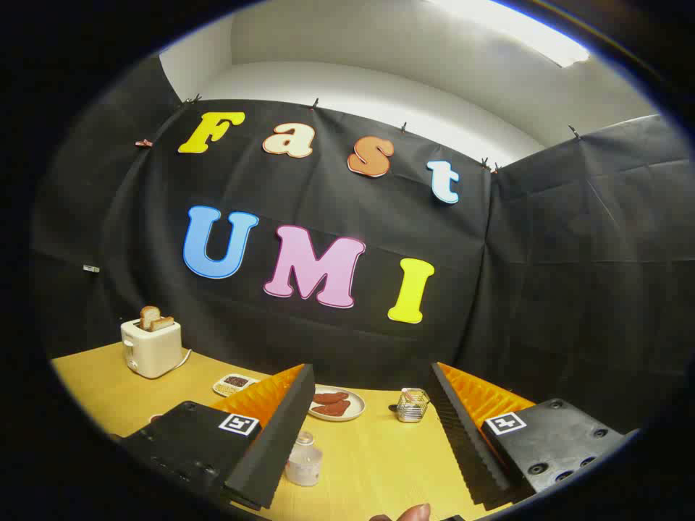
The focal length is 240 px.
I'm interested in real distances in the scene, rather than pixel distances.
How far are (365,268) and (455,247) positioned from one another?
42.7cm

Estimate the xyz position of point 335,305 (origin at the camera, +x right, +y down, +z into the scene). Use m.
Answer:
(-0.047, 0.190, 0.875)

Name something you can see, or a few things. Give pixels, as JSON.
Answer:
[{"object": "bottle", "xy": [304, 459]}]

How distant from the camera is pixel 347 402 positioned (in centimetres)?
56.6

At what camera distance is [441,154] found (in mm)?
1065

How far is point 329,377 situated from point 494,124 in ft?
7.507

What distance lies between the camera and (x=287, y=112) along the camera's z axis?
97.8 cm

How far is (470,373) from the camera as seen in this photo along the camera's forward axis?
813 mm

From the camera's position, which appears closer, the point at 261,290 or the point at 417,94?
the point at 261,290

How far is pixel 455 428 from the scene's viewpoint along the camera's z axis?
0.071 meters

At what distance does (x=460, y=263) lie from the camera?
3.182ft

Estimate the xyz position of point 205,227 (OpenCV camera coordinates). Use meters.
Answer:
(-0.591, -0.159, 0.848)

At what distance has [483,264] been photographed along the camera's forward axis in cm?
97.4

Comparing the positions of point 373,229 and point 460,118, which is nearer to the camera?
point 373,229

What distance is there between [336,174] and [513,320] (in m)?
1.009

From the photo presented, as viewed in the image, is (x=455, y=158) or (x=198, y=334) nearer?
(x=198, y=334)

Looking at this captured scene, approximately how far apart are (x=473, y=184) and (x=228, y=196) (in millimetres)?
1181

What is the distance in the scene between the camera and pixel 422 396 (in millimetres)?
541
